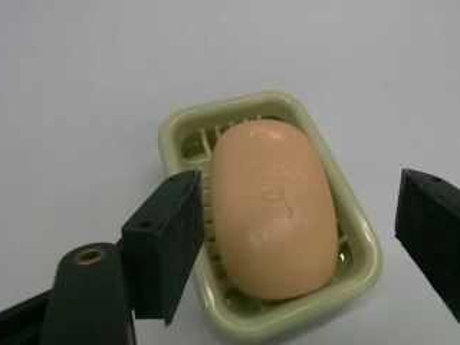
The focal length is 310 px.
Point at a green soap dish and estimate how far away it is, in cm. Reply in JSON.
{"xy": [247, 319], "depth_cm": 12.6}
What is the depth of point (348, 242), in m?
0.15
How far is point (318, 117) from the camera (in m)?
0.22
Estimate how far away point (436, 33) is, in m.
0.28
